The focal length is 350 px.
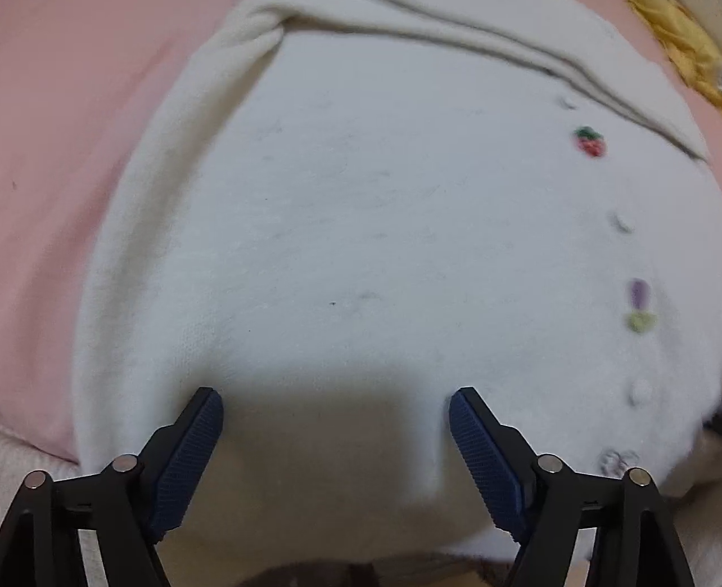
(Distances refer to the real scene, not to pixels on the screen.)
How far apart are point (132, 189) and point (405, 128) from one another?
122mm

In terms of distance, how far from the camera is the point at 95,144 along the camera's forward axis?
12.6 cm

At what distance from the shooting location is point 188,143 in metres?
0.13

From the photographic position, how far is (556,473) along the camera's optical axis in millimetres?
68

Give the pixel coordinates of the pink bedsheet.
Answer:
(14,142)

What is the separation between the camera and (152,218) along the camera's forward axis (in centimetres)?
11.8

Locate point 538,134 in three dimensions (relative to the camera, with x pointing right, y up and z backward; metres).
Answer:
(0.100, 0.088, -0.161)

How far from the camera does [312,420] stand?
0.12 metres

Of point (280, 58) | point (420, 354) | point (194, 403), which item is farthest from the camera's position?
point (280, 58)

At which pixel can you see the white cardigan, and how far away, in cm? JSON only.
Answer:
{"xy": [391, 232], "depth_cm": 13.5}

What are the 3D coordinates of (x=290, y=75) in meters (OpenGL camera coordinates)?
(-0.034, 0.111, -0.148)

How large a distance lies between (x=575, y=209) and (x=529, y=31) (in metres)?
0.16

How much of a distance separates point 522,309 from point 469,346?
0.03 meters

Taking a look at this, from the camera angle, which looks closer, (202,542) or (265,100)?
(202,542)

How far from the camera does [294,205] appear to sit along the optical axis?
0.435 feet

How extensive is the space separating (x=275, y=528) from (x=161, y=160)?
0.500ft

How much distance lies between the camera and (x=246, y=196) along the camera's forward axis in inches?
5.14

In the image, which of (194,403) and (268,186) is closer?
(194,403)

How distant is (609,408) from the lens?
0.13 metres
